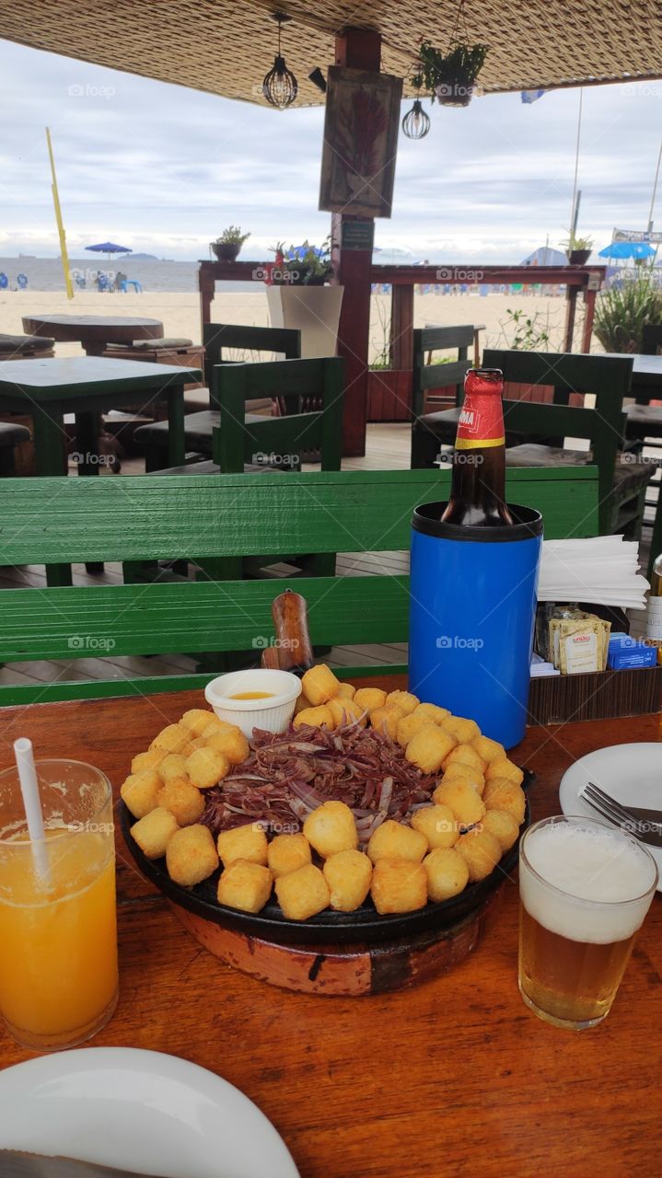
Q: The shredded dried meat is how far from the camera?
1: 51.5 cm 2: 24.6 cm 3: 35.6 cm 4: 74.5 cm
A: 4
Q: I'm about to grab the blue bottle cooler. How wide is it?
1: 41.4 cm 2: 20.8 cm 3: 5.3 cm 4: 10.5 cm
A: 4
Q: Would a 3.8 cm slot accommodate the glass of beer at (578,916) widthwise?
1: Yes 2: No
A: 2
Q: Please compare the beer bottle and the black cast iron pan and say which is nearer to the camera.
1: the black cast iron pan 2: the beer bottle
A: 1
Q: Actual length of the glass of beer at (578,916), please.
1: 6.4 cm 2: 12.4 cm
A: 2
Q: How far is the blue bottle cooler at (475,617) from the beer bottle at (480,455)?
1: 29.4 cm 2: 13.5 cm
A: 2
